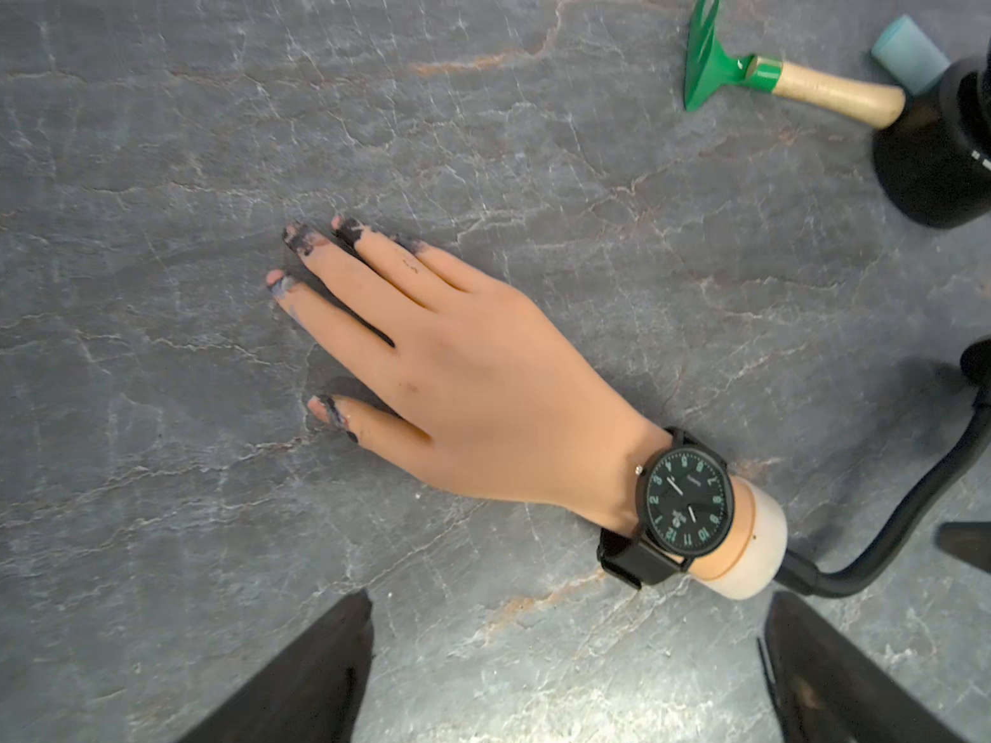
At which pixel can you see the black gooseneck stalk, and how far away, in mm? (921, 502), 219 mm
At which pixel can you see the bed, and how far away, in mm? Not in this picture
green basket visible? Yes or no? No
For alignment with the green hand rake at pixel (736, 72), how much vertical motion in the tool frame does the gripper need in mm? 128 mm up
